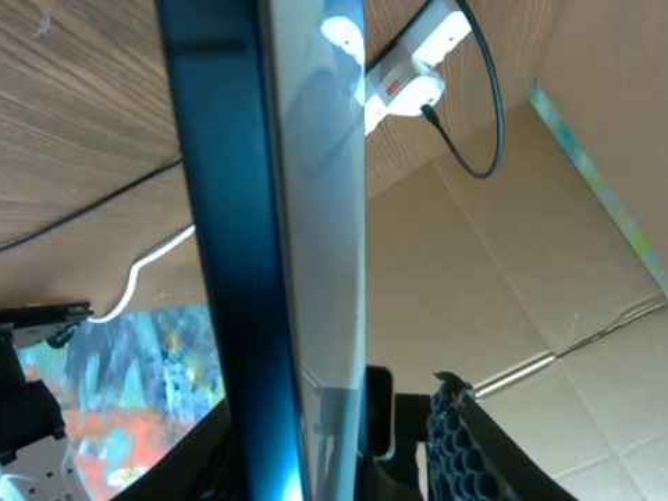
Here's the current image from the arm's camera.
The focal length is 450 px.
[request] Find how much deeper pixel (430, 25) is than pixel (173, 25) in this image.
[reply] 36.8 cm
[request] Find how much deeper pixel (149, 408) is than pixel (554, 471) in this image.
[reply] 26.1 cm
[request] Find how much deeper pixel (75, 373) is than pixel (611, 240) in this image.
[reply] 31.9 cm
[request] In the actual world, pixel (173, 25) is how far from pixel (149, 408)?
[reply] 121.4 cm
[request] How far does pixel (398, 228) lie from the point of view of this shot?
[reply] 94.0 cm
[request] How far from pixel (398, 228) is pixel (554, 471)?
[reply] 54.4 cm
